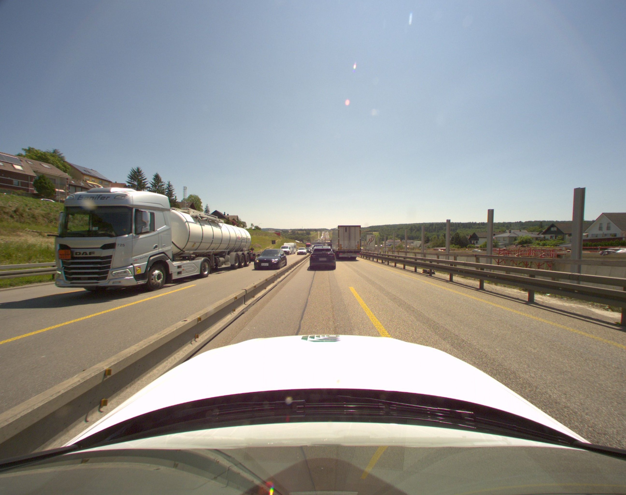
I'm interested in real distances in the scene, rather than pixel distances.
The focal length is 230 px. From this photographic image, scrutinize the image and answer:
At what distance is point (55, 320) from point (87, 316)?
0.53 meters

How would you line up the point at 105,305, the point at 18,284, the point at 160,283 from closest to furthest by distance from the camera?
the point at 105,305
the point at 160,283
the point at 18,284

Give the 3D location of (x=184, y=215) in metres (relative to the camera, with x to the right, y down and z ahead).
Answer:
(-6.59, -1.50, 11.65)

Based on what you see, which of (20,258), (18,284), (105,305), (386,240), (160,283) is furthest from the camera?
(386,240)

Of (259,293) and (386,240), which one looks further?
(386,240)

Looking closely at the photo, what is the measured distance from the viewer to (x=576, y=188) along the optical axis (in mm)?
9696

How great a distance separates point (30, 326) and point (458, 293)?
1076cm

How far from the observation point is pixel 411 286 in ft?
29.5

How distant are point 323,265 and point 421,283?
22.7 feet

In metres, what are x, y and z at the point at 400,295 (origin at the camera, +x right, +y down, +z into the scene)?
(2.59, 1.51, 7.28)

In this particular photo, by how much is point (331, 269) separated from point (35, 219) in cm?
4617

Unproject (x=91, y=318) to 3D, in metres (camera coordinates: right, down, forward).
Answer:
(-4.99, 1.57, 5.18)

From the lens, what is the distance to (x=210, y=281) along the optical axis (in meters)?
10.9

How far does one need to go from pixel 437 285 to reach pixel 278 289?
20.2 feet

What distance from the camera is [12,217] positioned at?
1239 inches

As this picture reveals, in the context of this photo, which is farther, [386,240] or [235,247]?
[386,240]

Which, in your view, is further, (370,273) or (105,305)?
(370,273)

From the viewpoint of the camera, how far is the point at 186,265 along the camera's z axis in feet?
33.9

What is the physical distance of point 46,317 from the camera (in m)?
5.43

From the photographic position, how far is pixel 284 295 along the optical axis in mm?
7385

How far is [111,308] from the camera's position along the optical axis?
20.0ft

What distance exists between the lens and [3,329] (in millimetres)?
4582

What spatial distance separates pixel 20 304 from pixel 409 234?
99.5 ft
